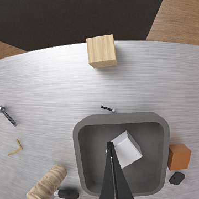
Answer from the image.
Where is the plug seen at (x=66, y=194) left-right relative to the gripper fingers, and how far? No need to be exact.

In the left-right direction, the plug seen at (x=66, y=194) is displaced from the claw by 8 cm left.

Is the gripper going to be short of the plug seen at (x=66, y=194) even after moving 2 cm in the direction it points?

yes

